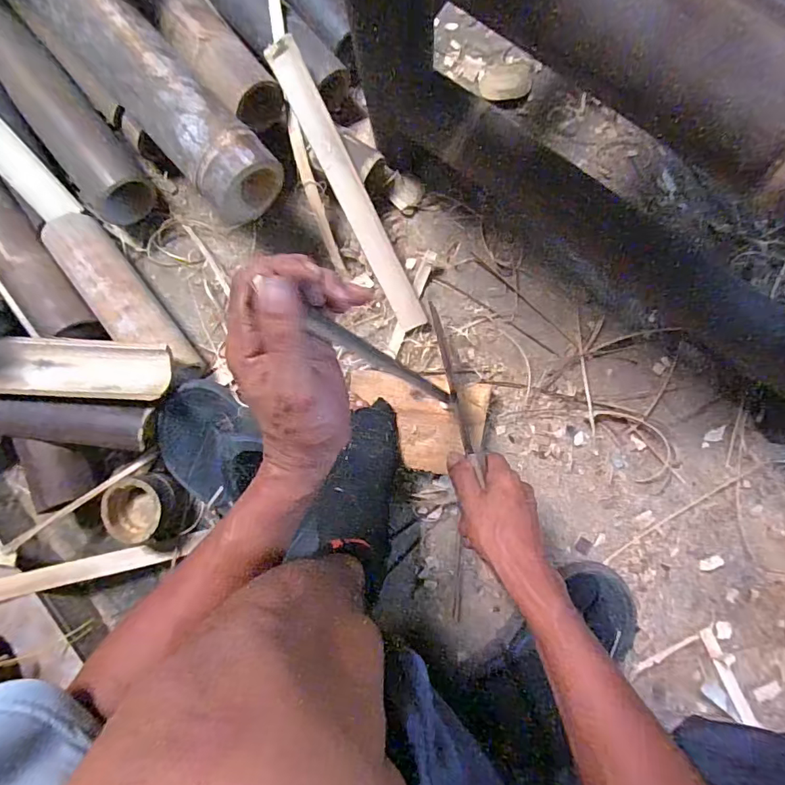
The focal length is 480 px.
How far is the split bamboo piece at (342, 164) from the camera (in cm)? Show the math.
Endpoints: (276, 42), (419, 327)
Real size ≈ 38.2 cm
Size in the image = √((419 − 276)² + (327 − 42)²) = 319 px
Distance = focal length × real size ÷ size in the image = 480 × 38.2 ÷ 319 = 57.5 cm
